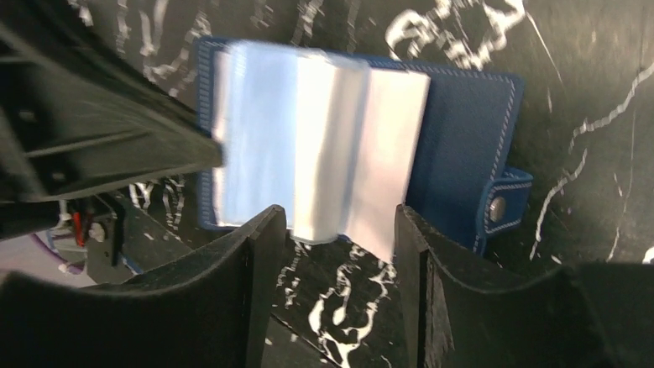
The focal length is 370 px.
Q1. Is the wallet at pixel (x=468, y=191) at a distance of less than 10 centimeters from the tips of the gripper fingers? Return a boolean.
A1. True

